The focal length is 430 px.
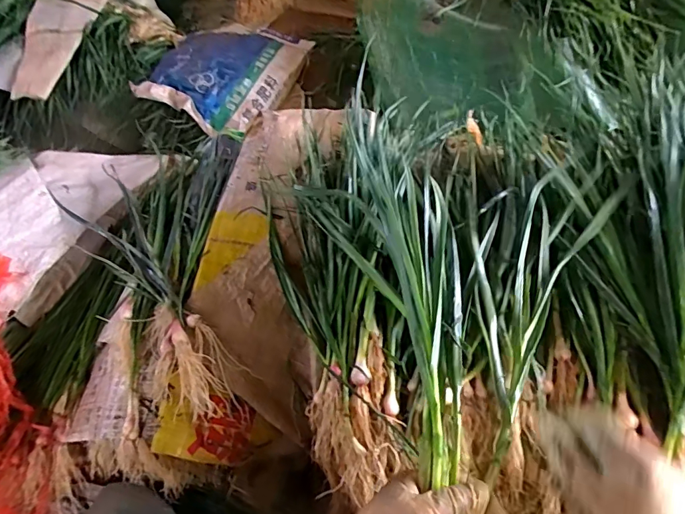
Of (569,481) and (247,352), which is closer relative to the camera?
(569,481)

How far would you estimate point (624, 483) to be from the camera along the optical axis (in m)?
0.252

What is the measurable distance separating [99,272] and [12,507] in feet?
1.159

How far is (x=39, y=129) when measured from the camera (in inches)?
47.65

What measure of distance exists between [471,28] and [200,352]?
926 mm

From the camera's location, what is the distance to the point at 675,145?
18.16 inches

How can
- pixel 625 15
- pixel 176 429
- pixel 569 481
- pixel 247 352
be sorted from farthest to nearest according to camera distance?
pixel 625 15 → pixel 247 352 → pixel 176 429 → pixel 569 481

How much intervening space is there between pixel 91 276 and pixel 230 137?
347 millimetres

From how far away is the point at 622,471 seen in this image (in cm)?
25.5

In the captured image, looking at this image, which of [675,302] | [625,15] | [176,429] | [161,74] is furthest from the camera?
[161,74]

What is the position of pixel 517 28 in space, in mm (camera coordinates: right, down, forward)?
(387, -506, 942)

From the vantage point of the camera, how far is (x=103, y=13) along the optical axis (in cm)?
128.7

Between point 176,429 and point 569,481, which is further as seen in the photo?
point 176,429

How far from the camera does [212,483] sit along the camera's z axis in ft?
1.939

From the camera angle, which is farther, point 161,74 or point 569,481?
point 161,74

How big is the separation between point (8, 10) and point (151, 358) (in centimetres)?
140.9

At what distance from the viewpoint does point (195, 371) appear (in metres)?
0.479

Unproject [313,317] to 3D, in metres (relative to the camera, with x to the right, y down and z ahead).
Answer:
(-0.034, 0.071, 0.500)

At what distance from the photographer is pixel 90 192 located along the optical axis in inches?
33.49

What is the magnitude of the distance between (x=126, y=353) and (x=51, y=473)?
0.228 metres

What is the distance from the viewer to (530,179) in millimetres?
516

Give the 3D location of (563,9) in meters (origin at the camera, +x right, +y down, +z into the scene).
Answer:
(0.489, -0.546, 0.942)

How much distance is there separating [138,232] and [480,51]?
2.711 feet
